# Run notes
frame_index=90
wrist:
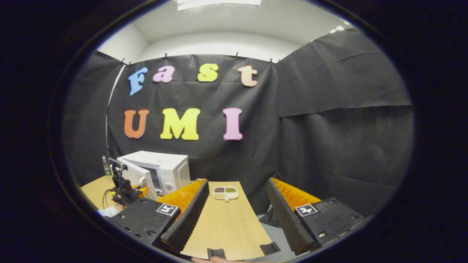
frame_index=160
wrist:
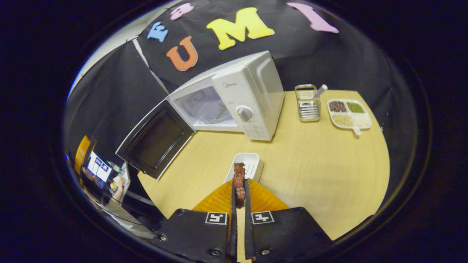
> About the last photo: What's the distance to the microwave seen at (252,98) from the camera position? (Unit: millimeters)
252 millimeters
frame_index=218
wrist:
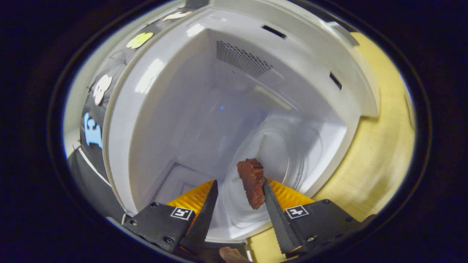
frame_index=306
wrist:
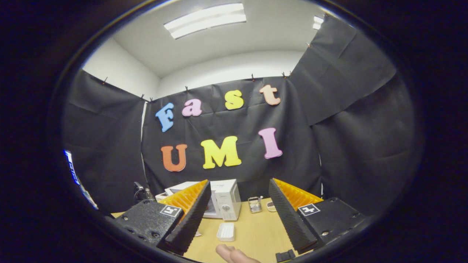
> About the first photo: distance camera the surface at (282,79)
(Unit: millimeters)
1021 millimeters
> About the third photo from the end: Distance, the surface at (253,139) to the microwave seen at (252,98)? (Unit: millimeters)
166 millimeters
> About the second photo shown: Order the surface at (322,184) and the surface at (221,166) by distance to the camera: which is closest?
the surface at (322,184)
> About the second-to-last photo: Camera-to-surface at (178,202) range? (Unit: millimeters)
73 millimeters
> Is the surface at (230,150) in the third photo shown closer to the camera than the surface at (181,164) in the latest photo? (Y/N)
Y
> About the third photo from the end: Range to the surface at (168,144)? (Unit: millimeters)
520 millimeters
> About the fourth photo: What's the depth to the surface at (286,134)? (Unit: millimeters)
1089 millimeters
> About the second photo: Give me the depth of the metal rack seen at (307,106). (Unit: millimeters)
345 millimeters
